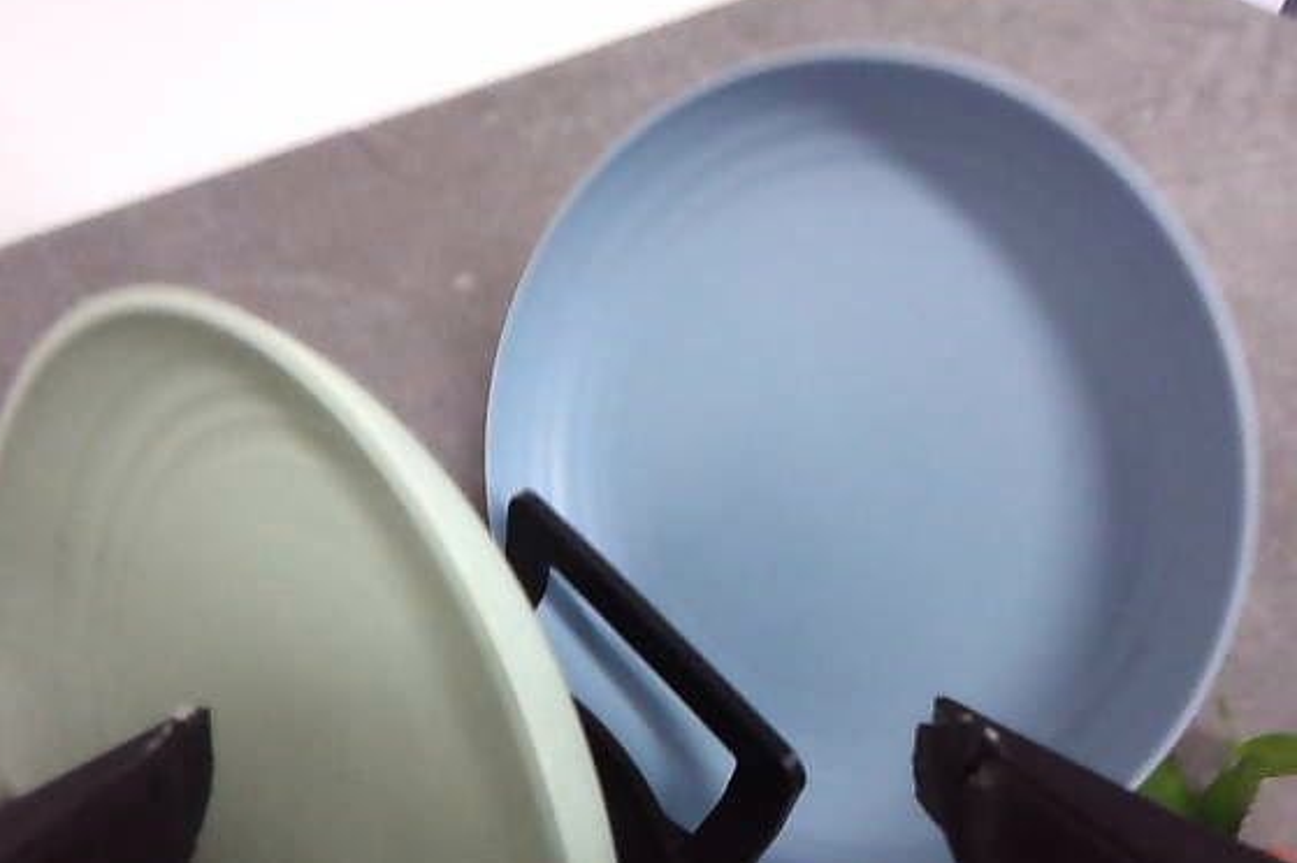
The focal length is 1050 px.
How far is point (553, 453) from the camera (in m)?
0.315
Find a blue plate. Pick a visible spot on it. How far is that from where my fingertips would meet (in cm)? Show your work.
Where the fingertips would meet: pixel (571, 738), depth: about 13.3 cm
Blue plate: pixel (871, 367), depth: about 26.9 cm
Forward = object depth - fingertip depth = 26.9 - 13.3 = 13.6 cm
Right of the fingertips: about 7.6 cm
Down from the fingertips: about -6.7 cm
Straight-line distance = sqrt(forward^2 + right^2 + down^2) = sqrt(13.6^2 + 7.6^2 + (-6.7)^2) = 17.0 cm
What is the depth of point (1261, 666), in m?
0.364
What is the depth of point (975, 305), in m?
0.251
